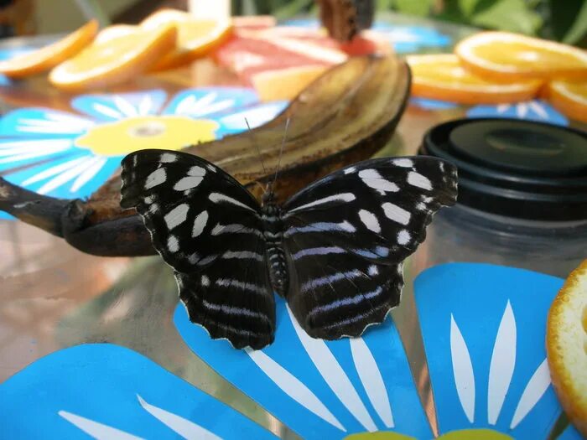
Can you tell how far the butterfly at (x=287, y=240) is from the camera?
17.8 cm
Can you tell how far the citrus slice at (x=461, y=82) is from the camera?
29.5 cm
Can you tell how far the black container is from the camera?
20.9 cm
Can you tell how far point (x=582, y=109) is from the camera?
26.9 cm
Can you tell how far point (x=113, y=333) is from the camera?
17.4 cm
